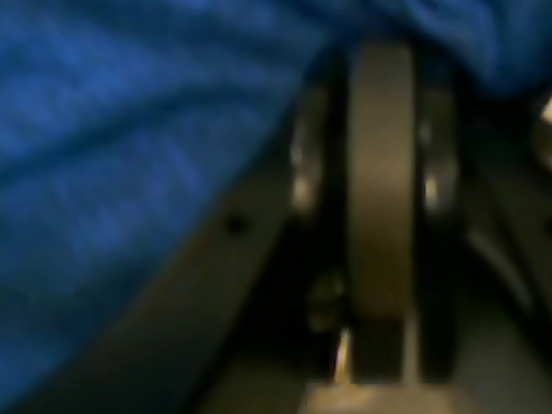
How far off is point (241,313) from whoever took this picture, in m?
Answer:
0.075 m
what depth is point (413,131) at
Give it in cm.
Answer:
9.5 cm
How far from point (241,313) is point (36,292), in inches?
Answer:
2.4 in
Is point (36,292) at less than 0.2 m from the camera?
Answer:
yes
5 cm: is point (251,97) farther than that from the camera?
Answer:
yes
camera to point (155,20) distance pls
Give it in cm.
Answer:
11.4 cm
